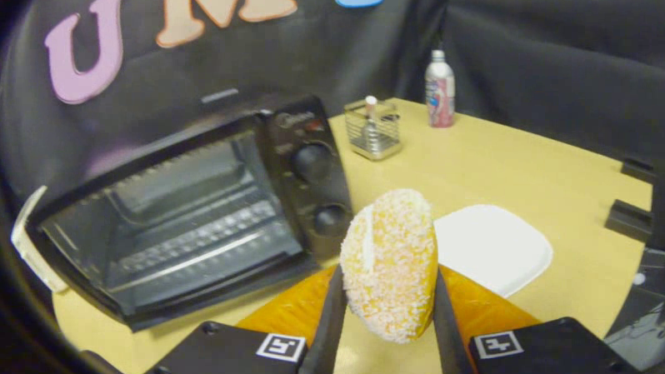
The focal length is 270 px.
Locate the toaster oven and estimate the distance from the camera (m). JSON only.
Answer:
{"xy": [202, 202], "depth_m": 0.383}

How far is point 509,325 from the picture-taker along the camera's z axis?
0.220ft

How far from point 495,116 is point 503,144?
17.72 inches

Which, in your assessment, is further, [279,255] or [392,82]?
[392,82]

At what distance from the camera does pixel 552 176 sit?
1.086 ft

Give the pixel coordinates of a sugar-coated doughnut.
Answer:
[389,265]

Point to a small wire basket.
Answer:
[372,132]

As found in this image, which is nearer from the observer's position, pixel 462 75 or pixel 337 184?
pixel 337 184

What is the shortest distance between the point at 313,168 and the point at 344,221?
0.08 metres

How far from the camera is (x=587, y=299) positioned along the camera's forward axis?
0.15 metres

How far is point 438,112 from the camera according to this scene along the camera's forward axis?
560 mm

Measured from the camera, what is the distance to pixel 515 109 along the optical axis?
0.72 metres

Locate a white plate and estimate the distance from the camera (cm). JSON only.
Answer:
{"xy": [497, 248], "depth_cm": 24.9}

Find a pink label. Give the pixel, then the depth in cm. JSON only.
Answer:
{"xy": [440, 90], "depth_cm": 52.8}

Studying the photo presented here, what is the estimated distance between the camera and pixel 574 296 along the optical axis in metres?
0.16

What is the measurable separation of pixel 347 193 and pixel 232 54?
0.54 meters

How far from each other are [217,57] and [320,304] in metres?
0.66

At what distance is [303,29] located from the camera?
1.986 feet

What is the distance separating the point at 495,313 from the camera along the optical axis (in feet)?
0.25

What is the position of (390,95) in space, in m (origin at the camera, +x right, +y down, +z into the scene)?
(0.186, -0.351, 0.849)

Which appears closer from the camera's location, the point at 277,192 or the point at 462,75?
the point at 277,192

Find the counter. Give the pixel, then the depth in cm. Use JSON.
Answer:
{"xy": [518, 177], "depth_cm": 35.6}

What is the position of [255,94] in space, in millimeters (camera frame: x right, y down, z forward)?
(-208, -263, 647)
